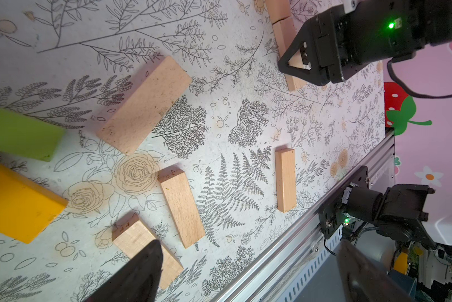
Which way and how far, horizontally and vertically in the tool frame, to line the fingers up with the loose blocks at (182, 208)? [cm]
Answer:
Move 7.1 centimeters left and 5.6 centimeters down.
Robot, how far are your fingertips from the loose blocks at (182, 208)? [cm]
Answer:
That's about 12.1 centimeters.
